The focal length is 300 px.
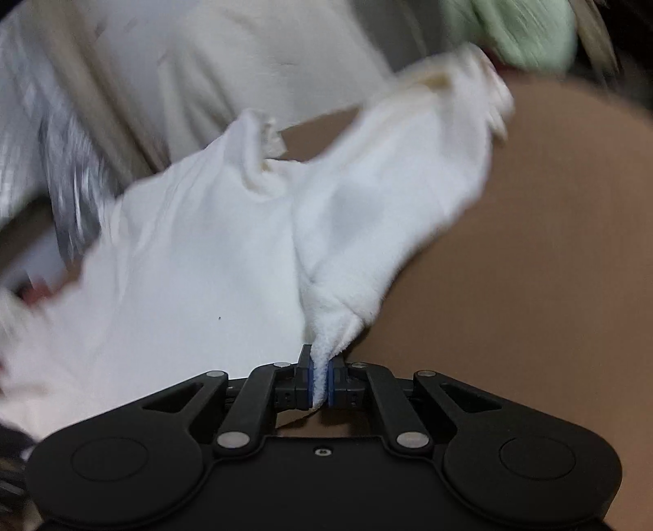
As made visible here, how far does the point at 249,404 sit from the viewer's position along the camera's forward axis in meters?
0.073

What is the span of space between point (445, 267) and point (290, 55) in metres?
0.768

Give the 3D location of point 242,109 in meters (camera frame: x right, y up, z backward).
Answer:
(-0.216, 0.469, -0.707)

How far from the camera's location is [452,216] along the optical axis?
0.169 meters

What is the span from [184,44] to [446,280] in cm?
99.9

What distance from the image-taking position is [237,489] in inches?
1.73

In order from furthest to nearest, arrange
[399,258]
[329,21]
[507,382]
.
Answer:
[329,21], [399,258], [507,382]

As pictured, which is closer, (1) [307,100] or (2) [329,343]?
(2) [329,343]

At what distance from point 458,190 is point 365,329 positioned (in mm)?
106

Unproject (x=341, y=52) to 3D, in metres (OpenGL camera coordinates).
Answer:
(0.046, 0.587, -0.617)

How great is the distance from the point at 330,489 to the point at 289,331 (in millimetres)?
120

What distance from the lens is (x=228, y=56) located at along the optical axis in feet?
2.092

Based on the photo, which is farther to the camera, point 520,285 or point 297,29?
point 297,29

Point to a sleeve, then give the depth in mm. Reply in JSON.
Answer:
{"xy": [429, 143], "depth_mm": 187}

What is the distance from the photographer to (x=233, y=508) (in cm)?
3.9

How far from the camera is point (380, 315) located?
15.0 centimetres

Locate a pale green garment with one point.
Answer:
(526,32)

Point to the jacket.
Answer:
(203, 266)

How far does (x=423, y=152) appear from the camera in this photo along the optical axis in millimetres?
184

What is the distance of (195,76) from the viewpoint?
696mm
